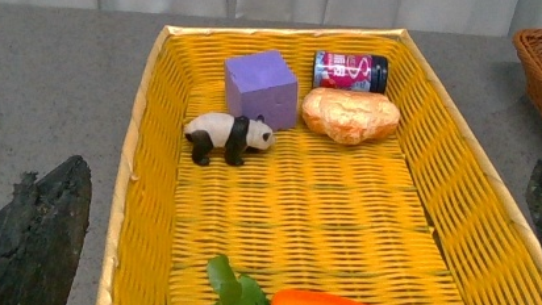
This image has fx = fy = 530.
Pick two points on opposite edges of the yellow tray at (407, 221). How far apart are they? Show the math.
Physical size: about 28.2 cm
Edges: (113, 204), (518, 210)
Apparent size = sqrt((518 - 113)^2 + (210 - 204)^2) = 405 px
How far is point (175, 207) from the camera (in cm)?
43.6
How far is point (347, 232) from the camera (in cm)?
42.6
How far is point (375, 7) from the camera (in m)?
0.73
